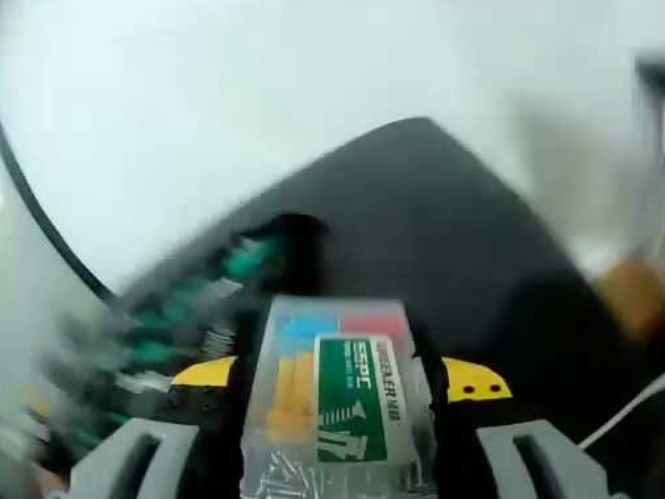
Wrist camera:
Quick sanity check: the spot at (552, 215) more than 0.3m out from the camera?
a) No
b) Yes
b
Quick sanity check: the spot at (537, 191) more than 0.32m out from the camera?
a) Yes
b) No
a
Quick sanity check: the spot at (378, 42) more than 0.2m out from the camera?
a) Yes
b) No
a
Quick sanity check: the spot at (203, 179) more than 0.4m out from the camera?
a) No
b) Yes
b
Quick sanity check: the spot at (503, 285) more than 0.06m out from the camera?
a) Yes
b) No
a
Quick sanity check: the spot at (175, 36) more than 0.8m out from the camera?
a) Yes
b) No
b
